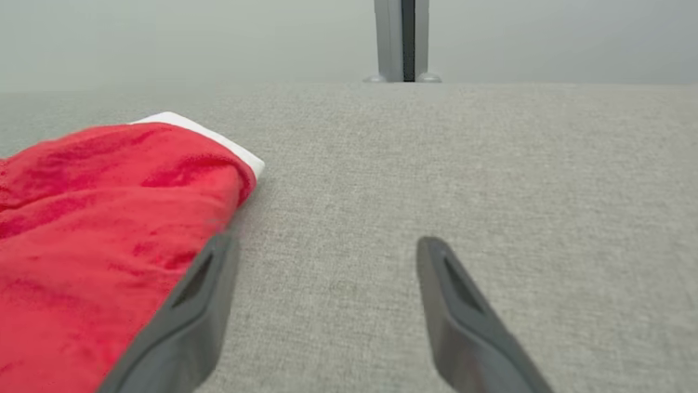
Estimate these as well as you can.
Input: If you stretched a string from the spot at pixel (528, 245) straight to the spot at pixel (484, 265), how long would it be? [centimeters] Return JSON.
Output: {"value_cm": 2.3}
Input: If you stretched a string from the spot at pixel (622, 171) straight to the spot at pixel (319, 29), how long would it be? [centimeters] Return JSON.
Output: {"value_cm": 52.2}
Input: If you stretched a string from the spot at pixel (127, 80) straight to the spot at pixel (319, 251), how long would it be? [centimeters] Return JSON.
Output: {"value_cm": 72.7}
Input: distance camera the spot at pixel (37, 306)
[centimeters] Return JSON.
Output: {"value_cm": 15.5}
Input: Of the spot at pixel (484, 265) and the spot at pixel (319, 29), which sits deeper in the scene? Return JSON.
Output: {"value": "spot at pixel (319, 29)"}
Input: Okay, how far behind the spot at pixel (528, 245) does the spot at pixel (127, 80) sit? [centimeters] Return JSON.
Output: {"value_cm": 59.0}
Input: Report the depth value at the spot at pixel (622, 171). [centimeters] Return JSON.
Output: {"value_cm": 23.9}
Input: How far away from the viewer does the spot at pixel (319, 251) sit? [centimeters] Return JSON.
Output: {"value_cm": 20.8}
